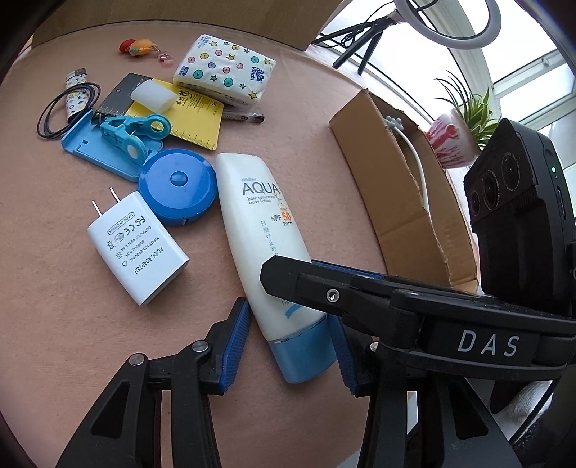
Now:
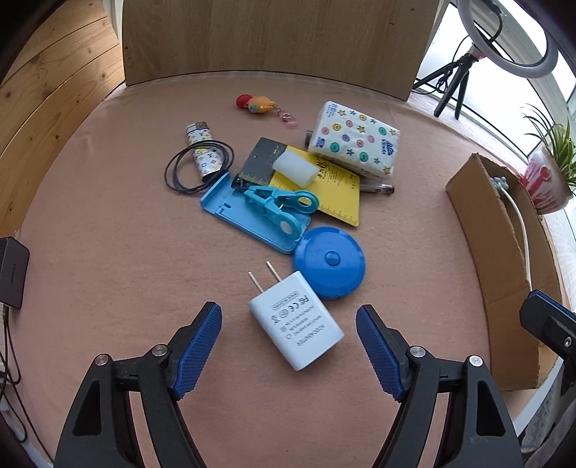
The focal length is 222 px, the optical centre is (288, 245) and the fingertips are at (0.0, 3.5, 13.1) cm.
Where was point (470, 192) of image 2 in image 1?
[355, 124]
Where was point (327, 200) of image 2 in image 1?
[183, 126]
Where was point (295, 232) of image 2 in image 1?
[140, 155]
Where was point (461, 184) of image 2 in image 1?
[346, 118]
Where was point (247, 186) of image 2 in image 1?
[105, 119]
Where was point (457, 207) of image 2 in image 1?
[341, 141]
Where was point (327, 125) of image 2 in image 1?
[194, 55]
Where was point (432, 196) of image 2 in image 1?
[311, 129]
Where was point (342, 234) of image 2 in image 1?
[192, 154]
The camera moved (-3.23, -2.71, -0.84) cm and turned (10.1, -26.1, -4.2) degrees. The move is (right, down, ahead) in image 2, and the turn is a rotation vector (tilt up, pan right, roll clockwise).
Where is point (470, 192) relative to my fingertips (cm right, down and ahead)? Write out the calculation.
Same point in image 1: (355, 124)
Lens distortion: large, but it mostly cancels out here
With the camera's turn undone = (355, 124) rotated by (-10.1, 26.1, 4.2) degrees = (491, 154)
Shift in y = 154 - 192 = -38 px
Pixels from centre = 154 - 245 = -91 px
Depth = (focal length * move down - pixels from centre * move ahead) / shift = (222 * (-2.71) - (-91) * (-0.84)) / (-38) = (-601.62 - 76.44) / (-38) = -678.06 / (-38) = 17.8 cm
Right of the camera: about 19.9 cm
Down from the camera: about -5.9 cm
From the fingertips = (right, down, depth) - fingertips = (19.9, -5.9, 17.8) - (0.0, 3.5, 13.1) = (19.9, -9.4, 4.7) cm
Between the fingers? no
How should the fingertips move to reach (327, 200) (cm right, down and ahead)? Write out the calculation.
Same point in image 1: (183, 126)
Lens distortion: too large to triangulate
Depth: about 16.6 cm
Right of the camera = (x - centre x) * depth / focal length = (327 - 288) * 16.6 / 222 = 2.9 cm
Down from the camera = (y - centre y) * depth / focal length = (200 - 245) * 16.6 / 222 = -3.4 cm
From the fingertips = (right, down, depth) - fingertips = (2.9, -3.4, 16.6) - (0.0, 3.5, 13.1) = (2.9, -6.9, 3.5) cm
Between the fingers? no
